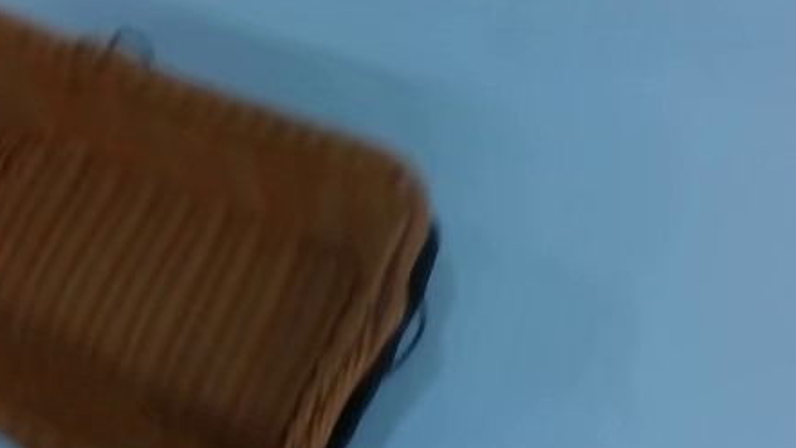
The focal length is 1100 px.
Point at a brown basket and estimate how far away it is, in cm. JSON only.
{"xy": [107, 273], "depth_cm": 61.0}
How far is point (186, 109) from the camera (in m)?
0.525
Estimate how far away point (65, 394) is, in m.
0.569
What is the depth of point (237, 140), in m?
0.525
